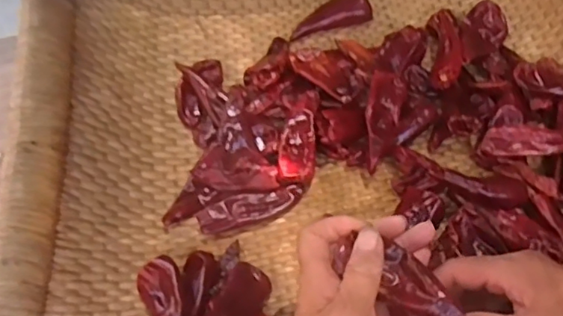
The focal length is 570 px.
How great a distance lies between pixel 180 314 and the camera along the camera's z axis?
42.5 cm

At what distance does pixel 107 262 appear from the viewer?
48.2 centimetres

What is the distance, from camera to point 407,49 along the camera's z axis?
0.564 metres

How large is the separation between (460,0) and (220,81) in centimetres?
27.4

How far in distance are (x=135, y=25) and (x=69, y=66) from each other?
0.342 feet

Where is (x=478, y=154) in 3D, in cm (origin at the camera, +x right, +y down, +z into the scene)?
(17.8, -0.3, 50.3)

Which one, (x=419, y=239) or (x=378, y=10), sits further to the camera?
(x=378, y=10)

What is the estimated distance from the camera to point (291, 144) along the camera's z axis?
0.528 meters

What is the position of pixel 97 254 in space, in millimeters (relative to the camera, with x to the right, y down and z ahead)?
(-148, 79, 480)

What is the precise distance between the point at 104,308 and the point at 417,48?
37.5 centimetres

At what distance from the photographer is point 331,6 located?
618 millimetres

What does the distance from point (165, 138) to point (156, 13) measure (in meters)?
0.148

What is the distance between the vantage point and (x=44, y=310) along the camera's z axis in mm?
431

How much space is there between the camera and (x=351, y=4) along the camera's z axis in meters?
0.614

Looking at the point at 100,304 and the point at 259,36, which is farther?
the point at 259,36

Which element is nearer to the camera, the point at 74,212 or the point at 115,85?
the point at 74,212

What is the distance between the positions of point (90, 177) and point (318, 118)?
20.6 cm

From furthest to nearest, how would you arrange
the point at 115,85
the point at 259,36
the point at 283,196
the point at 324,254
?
the point at 259,36 → the point at 115,85 → the point at 283,196 → the point at 324,254

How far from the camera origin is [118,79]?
0.571 metres

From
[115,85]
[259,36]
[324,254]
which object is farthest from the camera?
[259,36]

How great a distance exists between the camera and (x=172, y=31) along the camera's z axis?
2.058ft

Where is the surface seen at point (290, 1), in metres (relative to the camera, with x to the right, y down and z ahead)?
(0.012, -0.170, 0.635)

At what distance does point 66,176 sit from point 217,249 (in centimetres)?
13.9
